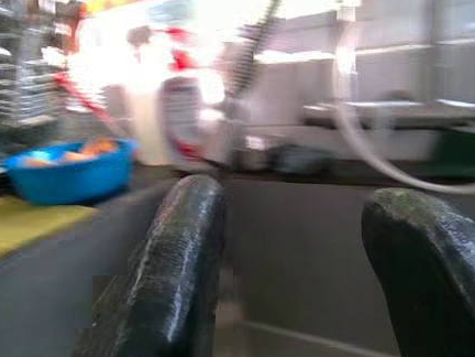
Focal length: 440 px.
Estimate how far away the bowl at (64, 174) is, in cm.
53.0
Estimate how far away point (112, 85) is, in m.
0.704
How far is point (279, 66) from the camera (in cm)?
55.7
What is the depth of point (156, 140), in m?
0.643
